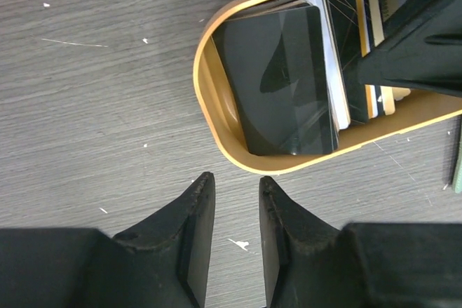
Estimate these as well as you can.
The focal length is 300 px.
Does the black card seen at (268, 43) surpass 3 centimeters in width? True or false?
True
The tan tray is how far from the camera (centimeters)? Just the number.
19.2
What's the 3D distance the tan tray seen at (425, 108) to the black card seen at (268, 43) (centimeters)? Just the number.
11.5
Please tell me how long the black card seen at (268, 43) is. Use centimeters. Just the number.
7.9
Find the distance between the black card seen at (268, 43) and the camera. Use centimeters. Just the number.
15.2
